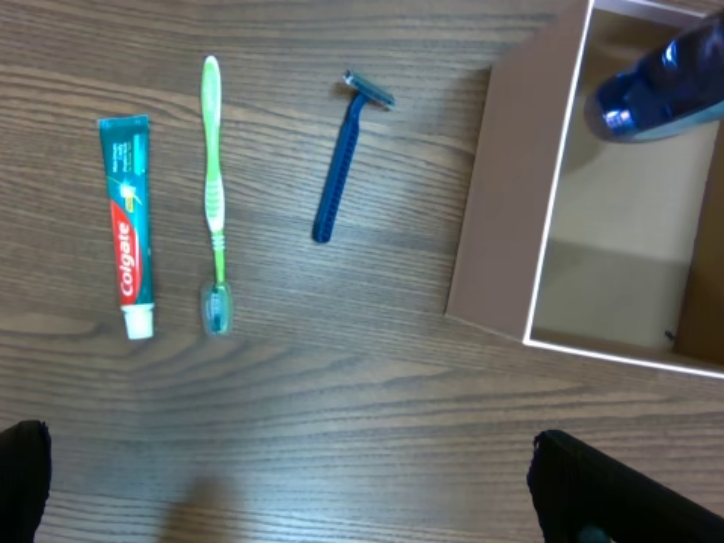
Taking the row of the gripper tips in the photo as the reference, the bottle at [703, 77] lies above it.
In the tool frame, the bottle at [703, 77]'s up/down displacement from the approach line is 5.4 centimetres up.
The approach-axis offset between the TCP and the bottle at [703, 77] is 18.3 centimetres.
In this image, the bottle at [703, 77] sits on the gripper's right.
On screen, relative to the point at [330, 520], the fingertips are higher.
